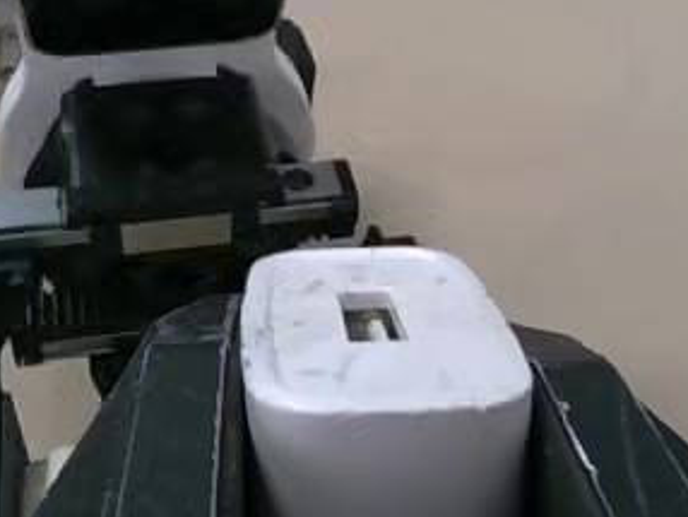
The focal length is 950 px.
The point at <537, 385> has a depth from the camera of 7.6 cm.
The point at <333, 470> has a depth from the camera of 6.9 cm.
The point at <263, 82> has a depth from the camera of 18.7 cm.
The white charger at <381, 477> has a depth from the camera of 6.9 cm.
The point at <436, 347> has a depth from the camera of 7.6 cm.
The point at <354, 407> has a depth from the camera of 6.8 cm.
